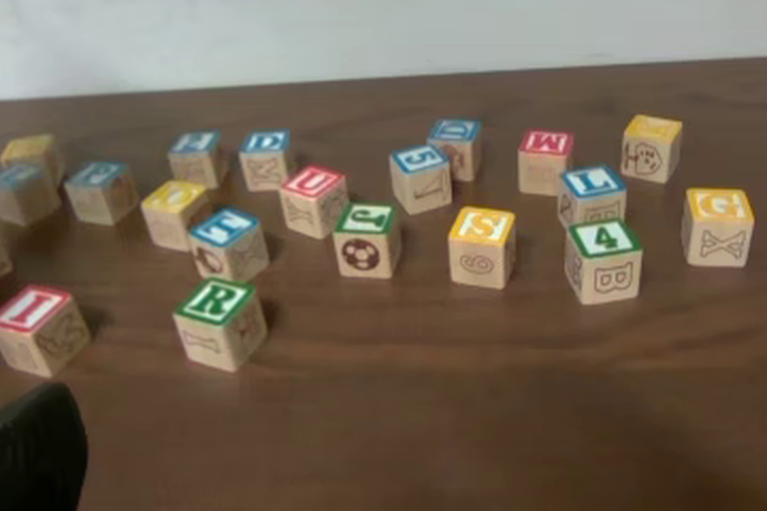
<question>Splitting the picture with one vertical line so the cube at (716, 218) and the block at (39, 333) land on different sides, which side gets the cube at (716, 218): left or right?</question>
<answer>right</answer>
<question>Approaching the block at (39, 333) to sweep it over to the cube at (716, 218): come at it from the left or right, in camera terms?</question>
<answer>left</answer>
